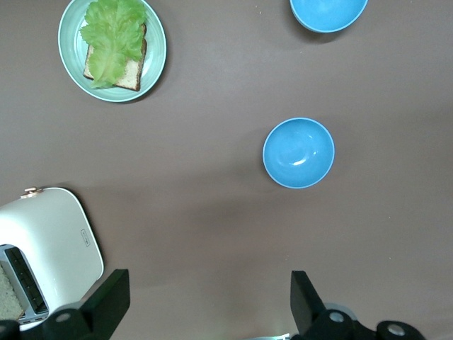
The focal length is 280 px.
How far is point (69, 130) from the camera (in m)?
0.560
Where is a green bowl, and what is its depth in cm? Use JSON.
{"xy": [73, 47], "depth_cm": 51.3}
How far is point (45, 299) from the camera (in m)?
0.466
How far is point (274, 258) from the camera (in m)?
0.619
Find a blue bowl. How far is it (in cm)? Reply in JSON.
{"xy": [299, 148], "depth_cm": 54.9}
